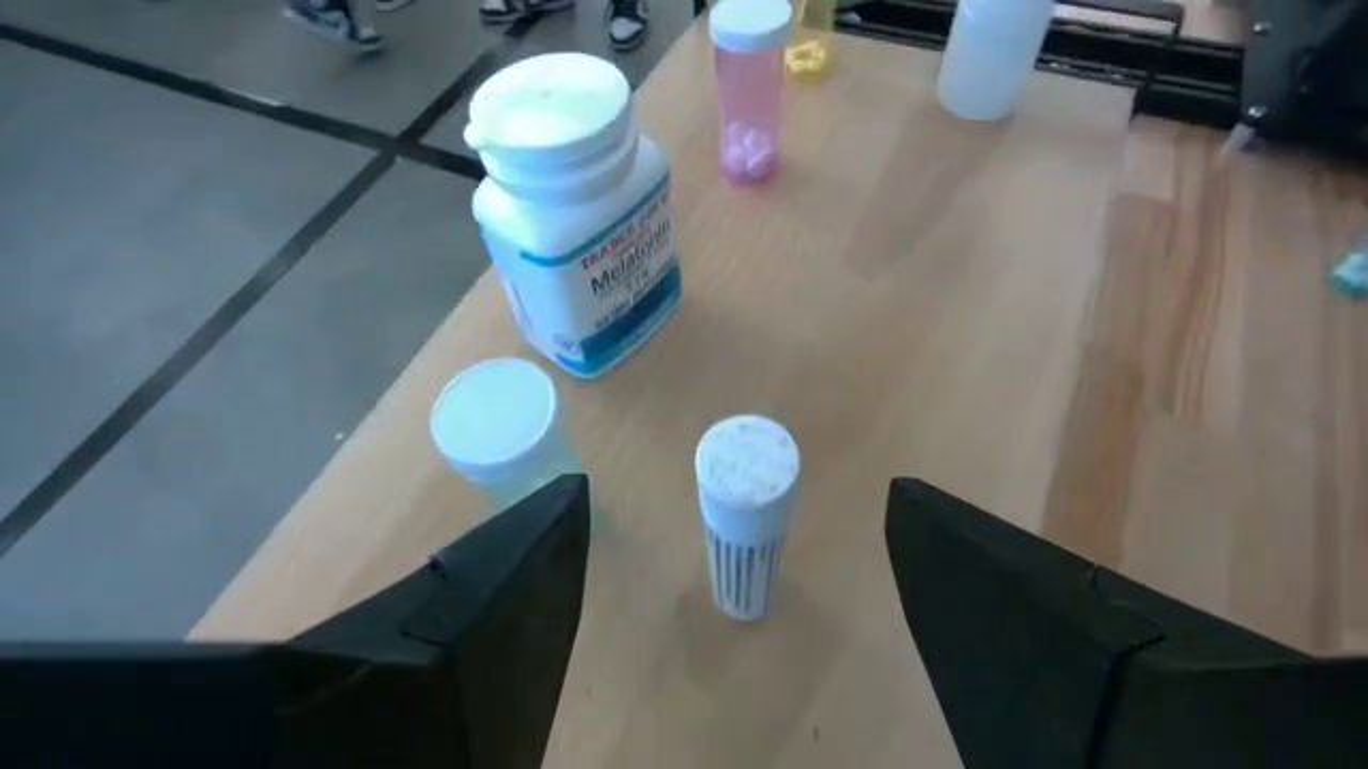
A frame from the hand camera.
[request] In image terms, which way, right or left, should the gripper shift to go from the white cap at <492, 424> over to the pink bottle at <749, 56>?
A. right
B. left
[reply] A
[request] If the arm is centered on the pink bottle at <749, 56> and needs to be centered on the white cap at <492, 424>, does it move left or right in the camera view?
A. right
B. left
[reply] B
[request] Pulled directly away from the camera, would the pink bottle at <749, 56> lead the way ahead of the white cap at <492, 424>?
A. no
B. yes
[reply] B
[request] If a sensor reports each object's distance from the lens in meters, which reading would be lower, the white cap at <492, 424> or the pink bottle at <749, 56>?
A. the pink bottle
B. the white cap
[reply] B
